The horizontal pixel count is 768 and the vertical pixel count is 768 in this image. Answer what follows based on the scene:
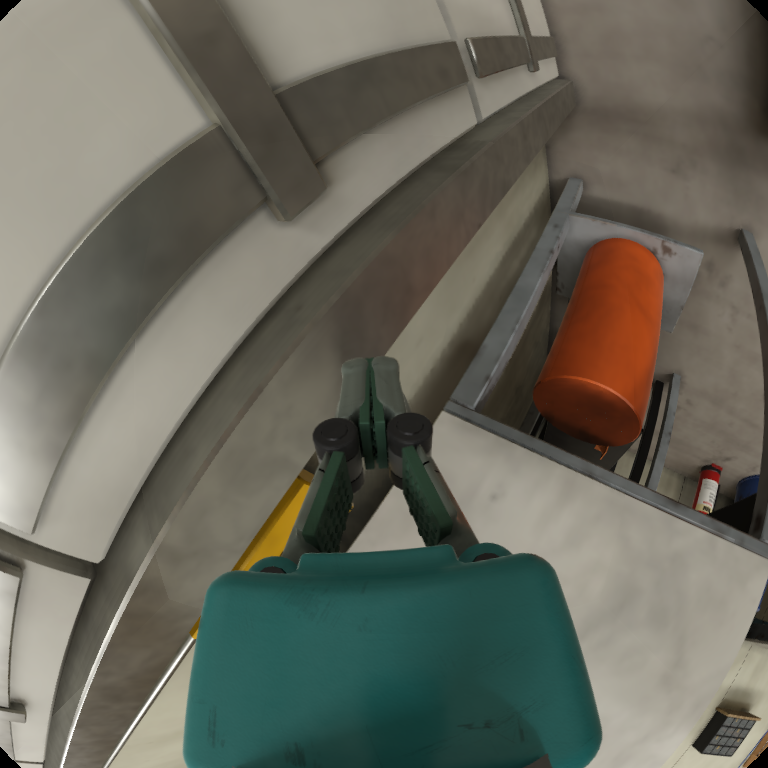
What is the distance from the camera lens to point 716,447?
102.5 cm

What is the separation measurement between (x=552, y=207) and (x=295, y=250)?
3.403 ft

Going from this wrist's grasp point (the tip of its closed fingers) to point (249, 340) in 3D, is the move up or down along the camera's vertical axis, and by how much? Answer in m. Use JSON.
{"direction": "up", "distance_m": 0.036}

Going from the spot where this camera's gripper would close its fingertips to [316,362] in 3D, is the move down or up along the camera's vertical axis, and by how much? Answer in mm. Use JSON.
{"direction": "up", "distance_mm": 20}

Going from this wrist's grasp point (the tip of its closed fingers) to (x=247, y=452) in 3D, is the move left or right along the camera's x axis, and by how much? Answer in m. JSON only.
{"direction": "left", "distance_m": 0.081}

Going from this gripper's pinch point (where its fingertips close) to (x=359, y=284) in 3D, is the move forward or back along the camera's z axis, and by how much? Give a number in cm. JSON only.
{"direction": "forward", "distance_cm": 7.3}

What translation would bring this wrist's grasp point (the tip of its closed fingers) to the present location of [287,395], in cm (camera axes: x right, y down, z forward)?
(-5.6, 0.2, 5.9)

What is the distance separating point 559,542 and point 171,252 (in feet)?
1.537

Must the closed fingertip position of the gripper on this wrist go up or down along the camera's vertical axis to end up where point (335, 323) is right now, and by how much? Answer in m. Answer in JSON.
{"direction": "up", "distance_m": 0.046}

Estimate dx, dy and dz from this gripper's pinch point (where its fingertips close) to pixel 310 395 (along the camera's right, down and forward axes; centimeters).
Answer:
(-4.5, 0.2, 7.5)

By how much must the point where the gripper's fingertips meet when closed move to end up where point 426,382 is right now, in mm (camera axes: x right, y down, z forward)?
(82, -8, 434)

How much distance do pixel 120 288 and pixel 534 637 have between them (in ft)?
0.637

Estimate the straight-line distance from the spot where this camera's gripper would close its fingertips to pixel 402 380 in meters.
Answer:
0.371

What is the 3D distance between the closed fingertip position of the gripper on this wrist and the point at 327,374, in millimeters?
88

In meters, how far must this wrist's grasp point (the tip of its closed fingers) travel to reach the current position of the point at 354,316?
0.098

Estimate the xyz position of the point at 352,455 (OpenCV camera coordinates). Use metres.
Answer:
(-0.010, 0.023, 0.100)

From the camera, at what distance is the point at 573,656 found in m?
0.032

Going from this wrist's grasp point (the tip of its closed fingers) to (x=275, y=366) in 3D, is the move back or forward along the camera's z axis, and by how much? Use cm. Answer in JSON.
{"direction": "forward", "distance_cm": 4.7}

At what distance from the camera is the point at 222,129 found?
0.117 m

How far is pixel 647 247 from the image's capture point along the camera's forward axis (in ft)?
1.759
